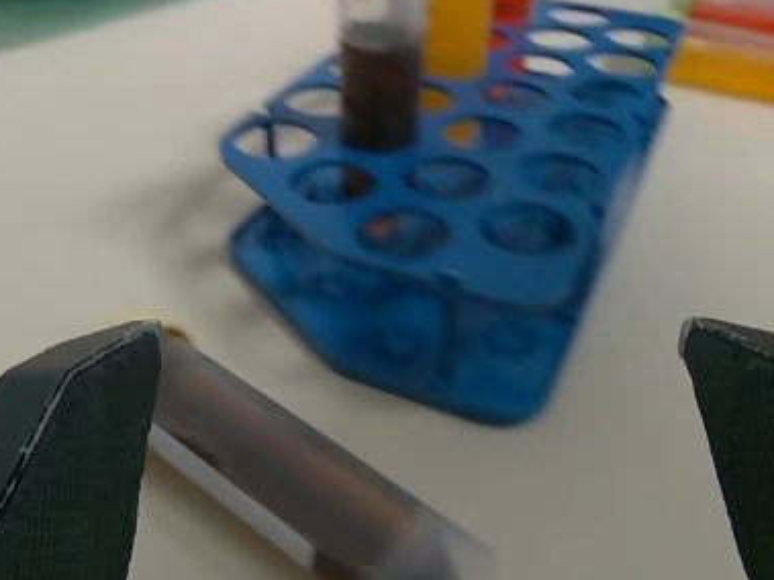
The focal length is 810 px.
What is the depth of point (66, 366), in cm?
7.9
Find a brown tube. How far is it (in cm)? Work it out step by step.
Pixel: (299, 485)
Endpoints: (261, 537), (329, 440)
Size in pixels = √((329 − 261)² + (537 − 440)²) = 118 px
True size ≈ 2.9 cm
Distance from the camera = focal length × true size ÷ size in pixels = 810 × 2.9 ÷ 118 = 19.9 cm
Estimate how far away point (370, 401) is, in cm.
24.4
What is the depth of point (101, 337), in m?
0.093
